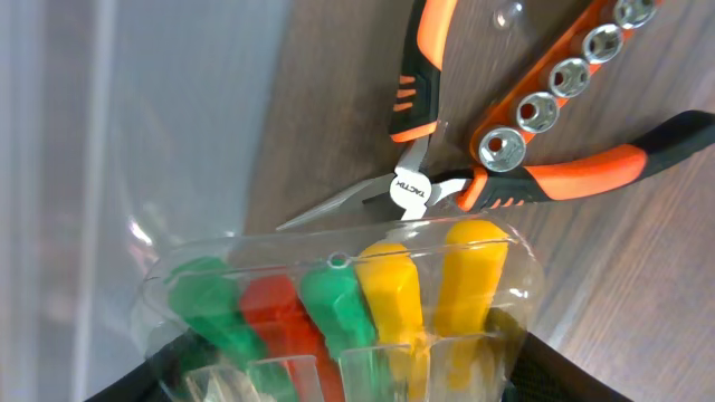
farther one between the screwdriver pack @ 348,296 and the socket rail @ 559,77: the socket rail
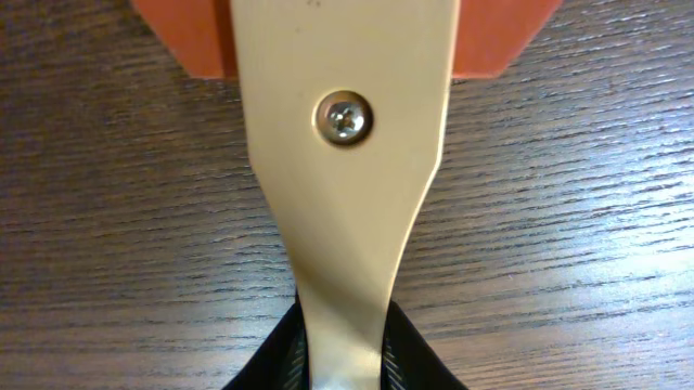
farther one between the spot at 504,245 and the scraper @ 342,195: the spot at 504,245
